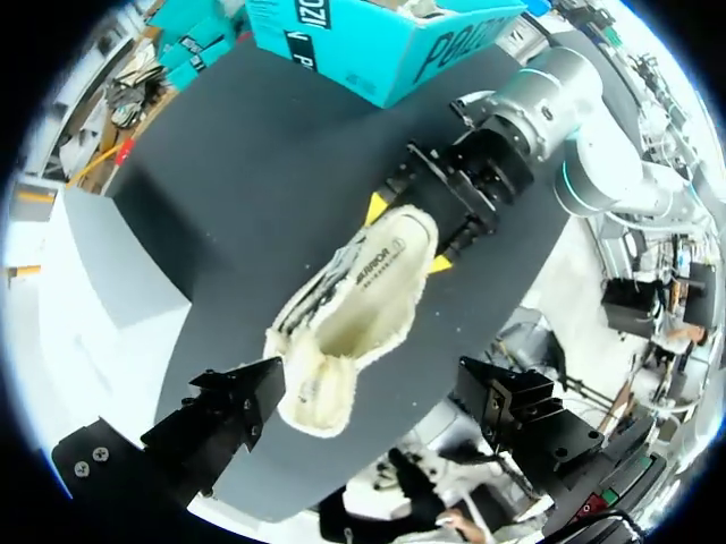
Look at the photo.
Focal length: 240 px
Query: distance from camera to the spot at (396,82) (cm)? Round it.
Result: 21 centimetres.
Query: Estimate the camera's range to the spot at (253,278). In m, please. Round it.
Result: 0.26 metres.
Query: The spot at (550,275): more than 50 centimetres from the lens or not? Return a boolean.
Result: True
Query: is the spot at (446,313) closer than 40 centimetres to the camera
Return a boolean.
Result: True
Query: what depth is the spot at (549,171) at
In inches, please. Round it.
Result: 13 inches.
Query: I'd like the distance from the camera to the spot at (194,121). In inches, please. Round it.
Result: 9 inches.
